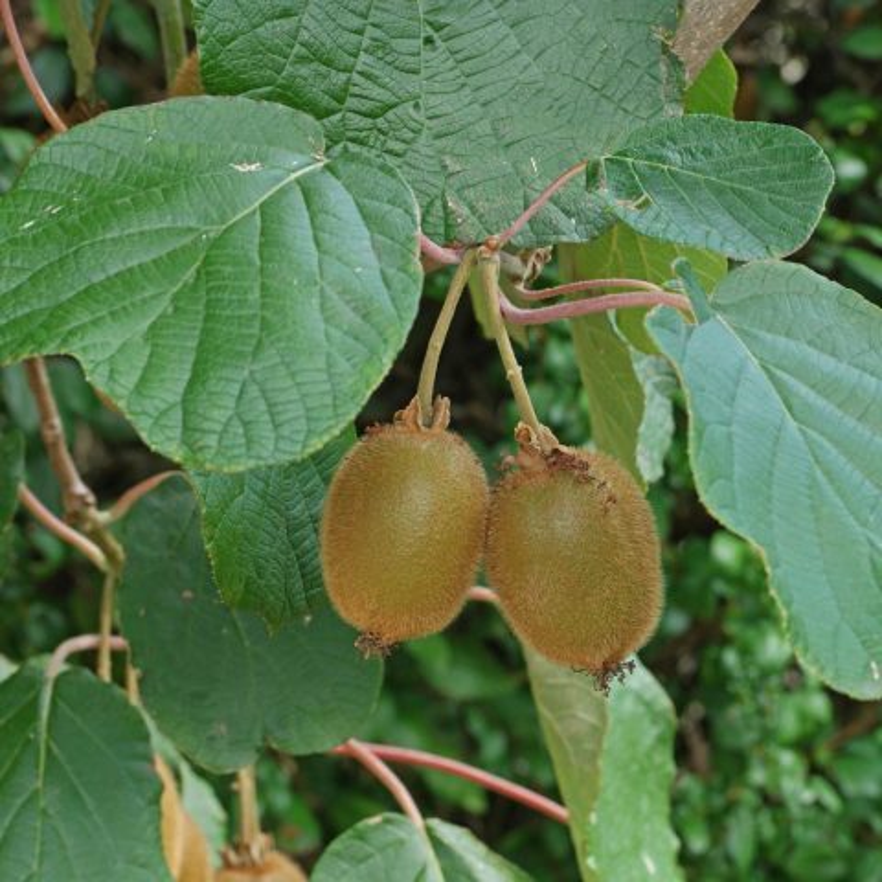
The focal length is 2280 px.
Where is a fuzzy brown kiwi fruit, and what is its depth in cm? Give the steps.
Location: (574, 557)
Edge pixels: (528, 430), (605, 688)
Size in pixels = √((605 − 528)² + (688 − 430)²) = 269 px
Physical size ≈ 7.0 cm
Distance from the camera = focal length × physical size ÷ size in pixels = 2280 × 7.0 ÷ 269 = 59.3 cm
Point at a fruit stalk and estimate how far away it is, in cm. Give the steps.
Location: (506, 344)
Edge pixels: (482, 250), (542, 445)
Size in pixels = √((542 − 482)² + (445 − 250)²) = 204 px
Physical size ≈ 5.4 cm
Distance from the camera = focal length × physical size ÷ size in pixels = 2280 × 5.4 ÷ 204 = 60.4 cm
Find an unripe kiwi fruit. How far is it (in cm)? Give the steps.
Location: (403, 530)
Edge pixels: (379, 653), (438, 399)
Size in pixels = √((438 − 379)² + (653 − 399)²) = 261 px
Physical size ≈ 6.7 cm
Distance from the camera = focal length × physical size ÷ size in pixels = 2280 × 6.7 ÷ 261 = 58.5 cm
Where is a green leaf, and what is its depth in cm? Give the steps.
Location: (230, 651)
Edge pixels: (124, 541), (329, 746)
Size in pixels = √((329 − 124)² + (746 − 541)²) = 290 px
Physical size ≈ 9.9 cm
Distance from the camera = focal length × physical size ÷ size in pixels = 2280 × 9.9 ÷ 290 = 77.8 cm
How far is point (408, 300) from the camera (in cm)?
53.1
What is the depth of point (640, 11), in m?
0.643
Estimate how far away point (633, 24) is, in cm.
64.2
